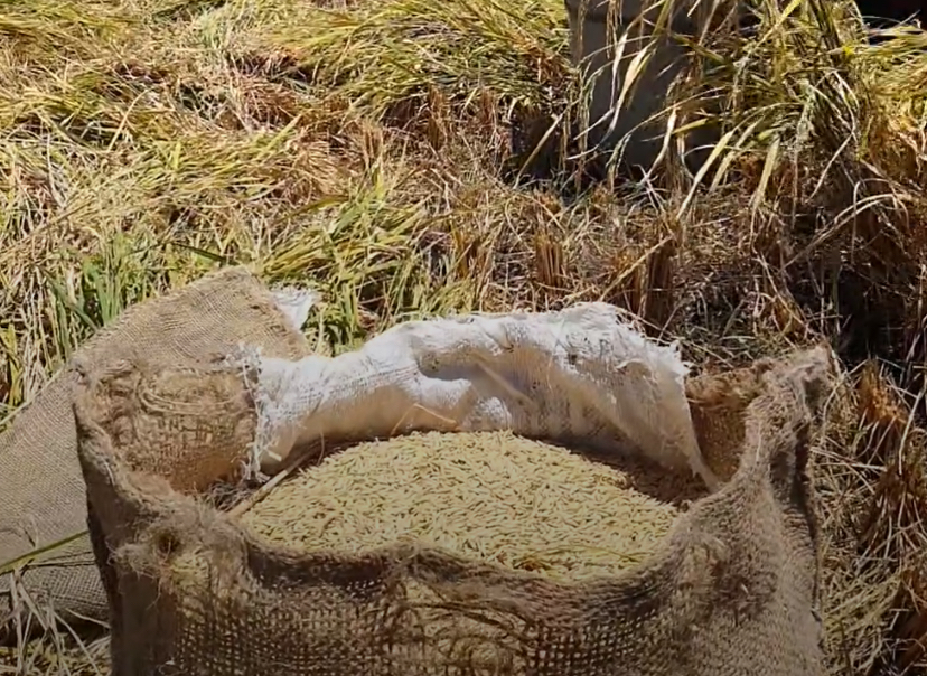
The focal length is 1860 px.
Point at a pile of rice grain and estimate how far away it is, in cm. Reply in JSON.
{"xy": [480, 503], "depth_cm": 138.6}
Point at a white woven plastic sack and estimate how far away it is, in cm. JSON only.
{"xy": [487, 387], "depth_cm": 152.3}
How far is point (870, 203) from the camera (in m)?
1.67
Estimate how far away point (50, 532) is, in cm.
153.6
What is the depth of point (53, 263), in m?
1.83
